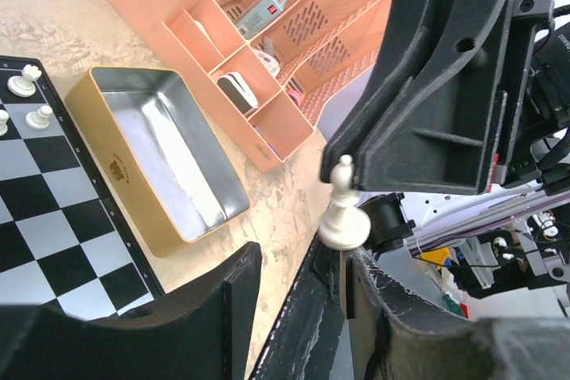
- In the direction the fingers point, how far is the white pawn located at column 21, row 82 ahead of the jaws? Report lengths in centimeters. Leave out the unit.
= 17.5
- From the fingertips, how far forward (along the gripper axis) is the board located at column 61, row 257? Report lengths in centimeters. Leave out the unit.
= 5.8
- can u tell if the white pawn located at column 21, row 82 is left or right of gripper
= left
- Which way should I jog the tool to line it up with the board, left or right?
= left
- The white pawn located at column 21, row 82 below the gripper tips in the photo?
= no
